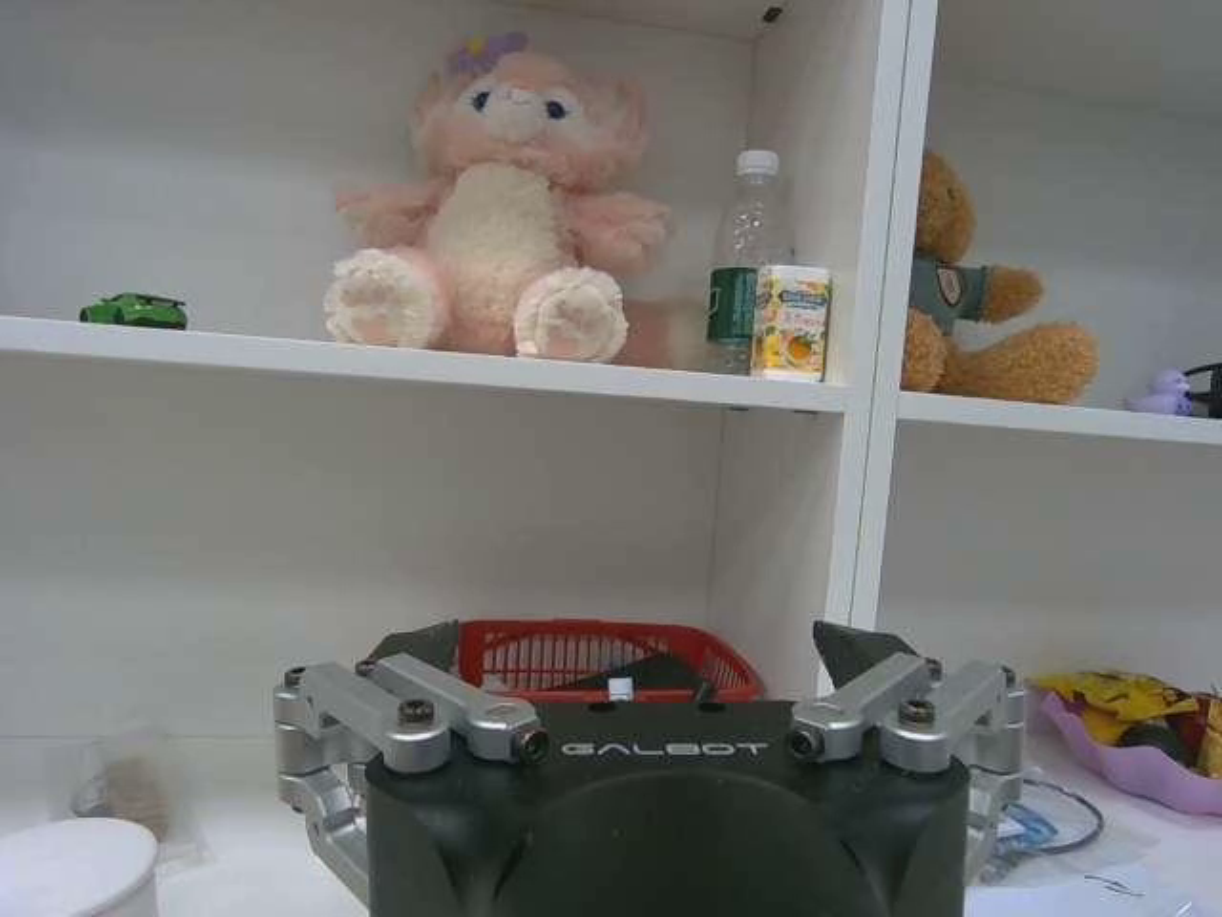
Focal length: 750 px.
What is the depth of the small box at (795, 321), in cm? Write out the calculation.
Real span ≈ 4.8 cm
Edge pixels: (754, 319), (825, 324)
Span in pixels = √((825 − 754)² + (324 − 319)²) = 71 px
Distance from the camera = focal length × real span / span in pixels = 750 × 4.8 / 71 = 50.7 cm
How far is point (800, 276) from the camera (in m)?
0.511
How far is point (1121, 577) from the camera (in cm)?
81.8
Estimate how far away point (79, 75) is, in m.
0.605
